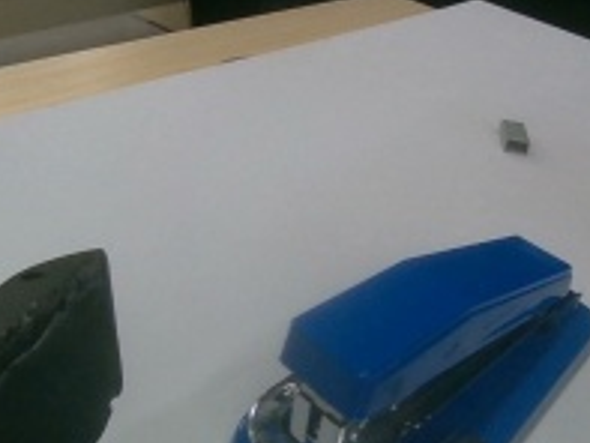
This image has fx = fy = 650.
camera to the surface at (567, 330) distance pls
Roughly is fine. Close to 214 millimeters.
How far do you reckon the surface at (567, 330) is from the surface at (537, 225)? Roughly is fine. Approximately 81 millimeters.
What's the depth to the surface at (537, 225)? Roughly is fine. Maybe 285 millimeters.
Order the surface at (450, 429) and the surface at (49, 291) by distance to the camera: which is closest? The surface at (49, 291) is in front.
